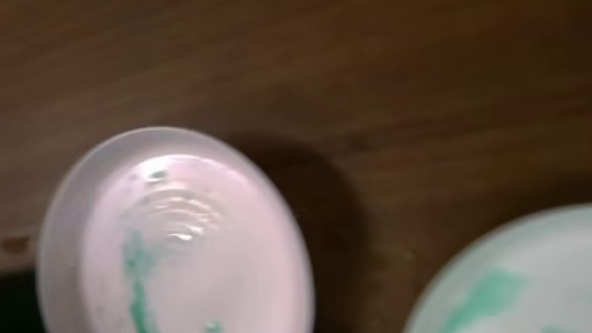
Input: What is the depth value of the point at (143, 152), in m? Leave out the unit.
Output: 0.294
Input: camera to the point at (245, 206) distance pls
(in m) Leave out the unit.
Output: 0.288
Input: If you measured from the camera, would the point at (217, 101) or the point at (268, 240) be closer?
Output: point at (268, 240)
